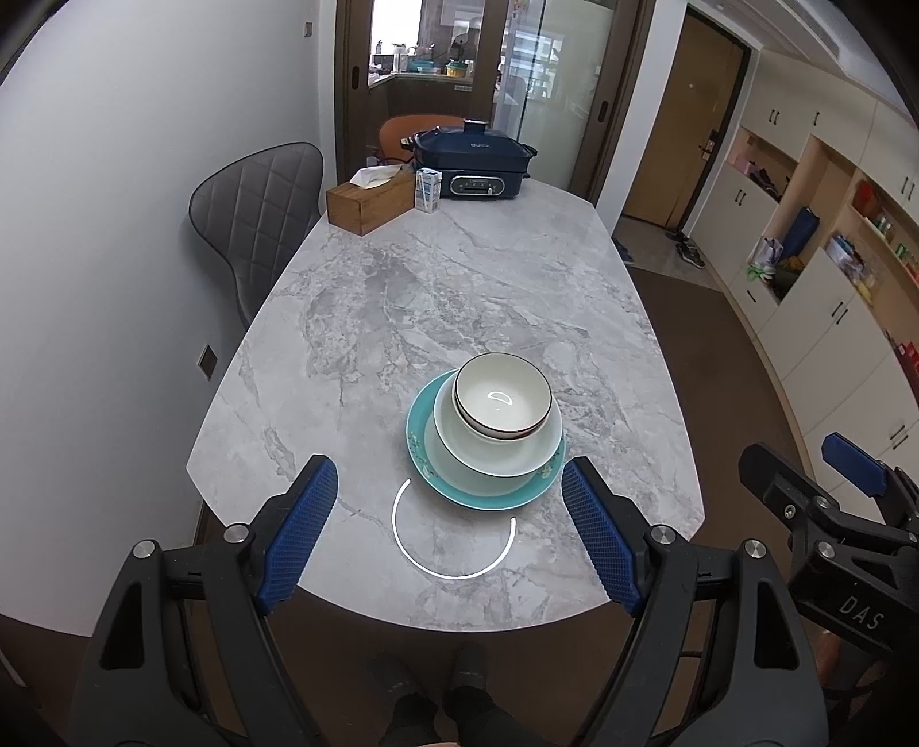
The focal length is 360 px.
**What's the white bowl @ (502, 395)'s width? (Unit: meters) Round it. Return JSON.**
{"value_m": 0.12}

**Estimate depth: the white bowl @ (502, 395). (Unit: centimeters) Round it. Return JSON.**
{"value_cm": 42}

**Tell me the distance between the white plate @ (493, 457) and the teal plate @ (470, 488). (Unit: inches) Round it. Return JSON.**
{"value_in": 2}

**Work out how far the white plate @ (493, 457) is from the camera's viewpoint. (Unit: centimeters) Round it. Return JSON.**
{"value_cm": 39}

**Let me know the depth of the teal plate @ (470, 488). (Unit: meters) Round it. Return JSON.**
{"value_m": 0.40}

